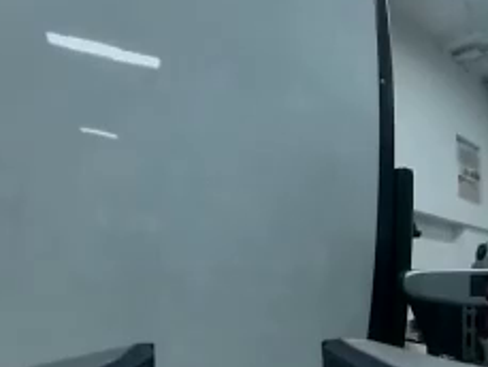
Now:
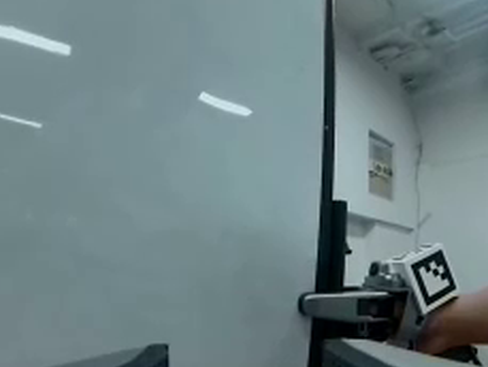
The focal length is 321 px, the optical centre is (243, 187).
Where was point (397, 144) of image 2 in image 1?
[483, 147]
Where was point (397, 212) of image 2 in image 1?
[485, 216]
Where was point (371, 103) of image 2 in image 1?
[456, 107]
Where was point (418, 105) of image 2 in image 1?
out of view
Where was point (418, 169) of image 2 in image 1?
out of view
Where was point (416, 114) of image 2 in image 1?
out of view
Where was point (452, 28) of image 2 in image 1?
out of view
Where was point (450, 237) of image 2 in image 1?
out of view
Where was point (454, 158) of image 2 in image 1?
out of view
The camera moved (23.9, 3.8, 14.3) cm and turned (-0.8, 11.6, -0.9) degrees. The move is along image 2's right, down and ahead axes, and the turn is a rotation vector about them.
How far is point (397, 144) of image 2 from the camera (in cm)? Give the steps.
Same point in image 1: (483, 147)
Lens distortion: too large to triangulate
Depth by eye ≈ 315.1 cm
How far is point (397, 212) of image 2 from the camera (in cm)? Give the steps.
Same point in image 1: (485, 216)
Lens distortion: too large to triangulate
Depth by eye ≈ 301.0 cm
